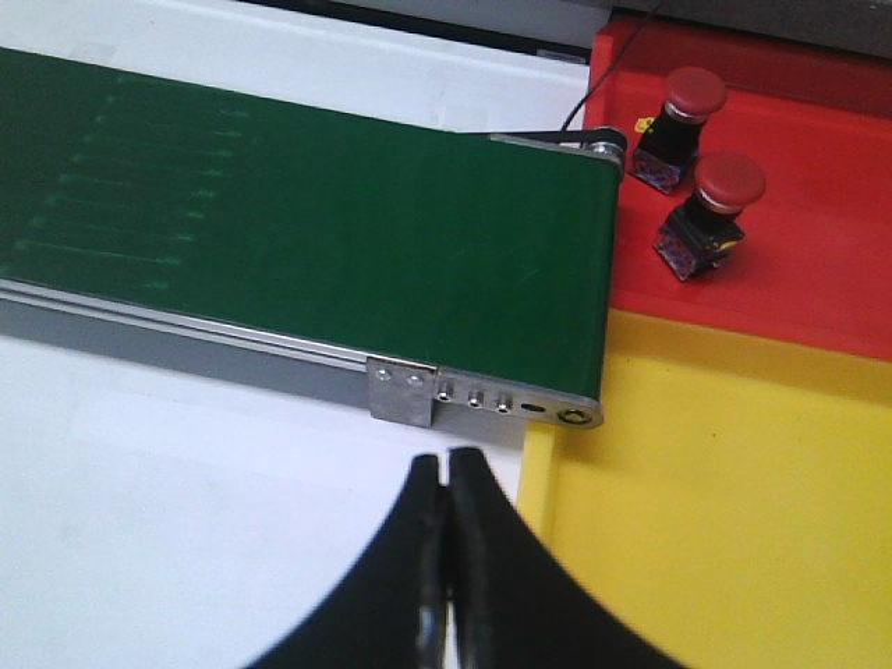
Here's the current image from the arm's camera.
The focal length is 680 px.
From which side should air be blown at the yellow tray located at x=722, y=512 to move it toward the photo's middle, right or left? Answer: right
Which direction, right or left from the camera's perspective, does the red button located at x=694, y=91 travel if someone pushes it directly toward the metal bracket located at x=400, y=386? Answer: left
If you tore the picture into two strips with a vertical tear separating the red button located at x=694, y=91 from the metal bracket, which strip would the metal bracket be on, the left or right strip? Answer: left
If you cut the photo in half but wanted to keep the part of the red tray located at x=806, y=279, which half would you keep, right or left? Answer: right
